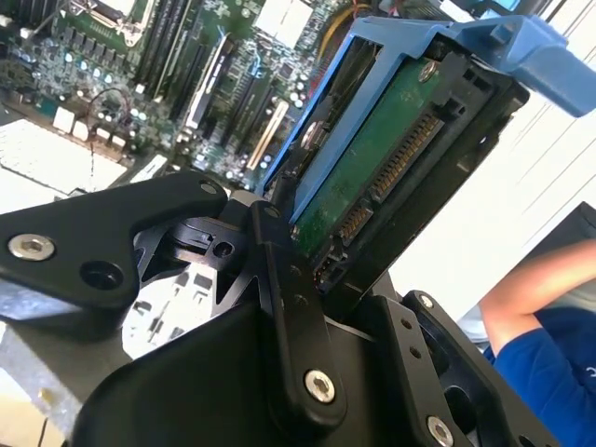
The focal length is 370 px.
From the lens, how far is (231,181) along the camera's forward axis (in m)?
0.456

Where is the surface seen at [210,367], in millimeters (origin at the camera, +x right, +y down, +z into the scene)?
(-16, 27, 68)

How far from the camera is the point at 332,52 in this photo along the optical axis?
32.0 cm

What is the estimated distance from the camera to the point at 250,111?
41.3 cm

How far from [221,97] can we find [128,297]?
37.3cm

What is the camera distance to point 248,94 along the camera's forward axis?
39.9cm

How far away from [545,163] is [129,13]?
0.515 metres

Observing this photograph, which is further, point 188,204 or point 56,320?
point 188,204

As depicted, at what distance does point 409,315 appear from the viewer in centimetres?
10.4

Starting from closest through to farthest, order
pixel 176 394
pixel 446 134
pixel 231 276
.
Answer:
pixel 176 394
pixel 446 134
pixel 231 276

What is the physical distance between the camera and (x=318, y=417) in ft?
0.199

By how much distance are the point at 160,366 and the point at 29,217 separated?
0.129ft

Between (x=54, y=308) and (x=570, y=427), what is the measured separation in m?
0.848

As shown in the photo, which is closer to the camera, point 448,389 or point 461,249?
point 448,389

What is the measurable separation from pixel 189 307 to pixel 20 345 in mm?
542

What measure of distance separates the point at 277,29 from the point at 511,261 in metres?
0.463

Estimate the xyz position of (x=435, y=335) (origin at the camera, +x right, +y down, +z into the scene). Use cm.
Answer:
(4.2, 3.5, 11.2)

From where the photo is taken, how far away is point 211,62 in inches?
12.65

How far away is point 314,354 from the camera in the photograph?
7.2 cm

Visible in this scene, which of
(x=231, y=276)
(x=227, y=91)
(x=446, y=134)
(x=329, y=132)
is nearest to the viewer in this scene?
(x=446, y=134)

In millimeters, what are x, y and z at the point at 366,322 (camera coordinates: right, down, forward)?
(20, 29, 107)

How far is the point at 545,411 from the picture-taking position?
66.1cm

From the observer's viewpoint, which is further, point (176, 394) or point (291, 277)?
point (291, 277)
